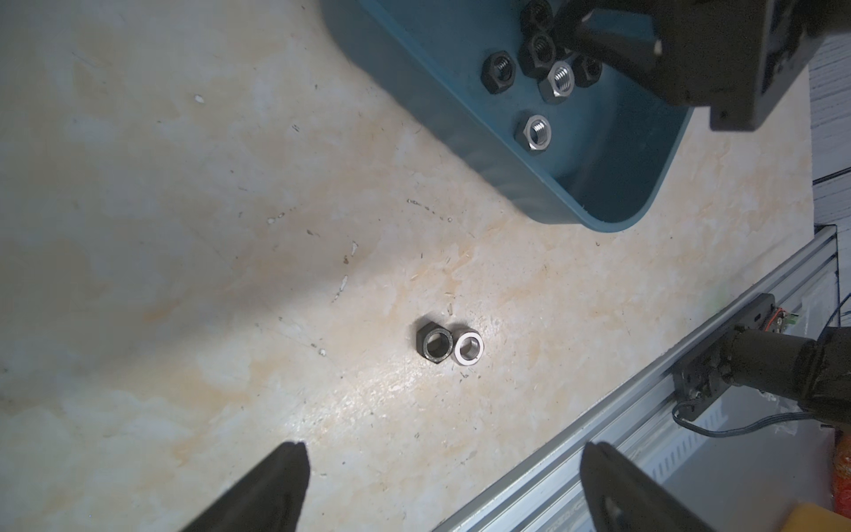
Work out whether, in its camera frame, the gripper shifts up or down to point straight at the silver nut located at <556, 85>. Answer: Up.
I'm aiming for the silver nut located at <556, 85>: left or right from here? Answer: Right.
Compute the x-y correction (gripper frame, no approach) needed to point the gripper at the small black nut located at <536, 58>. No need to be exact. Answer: Right by 7 centimeters, up by 13 centimeters.
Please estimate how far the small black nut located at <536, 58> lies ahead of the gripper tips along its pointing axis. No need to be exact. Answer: 19 centimeters.
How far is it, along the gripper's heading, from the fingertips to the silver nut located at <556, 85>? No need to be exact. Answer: 21 centimeters.
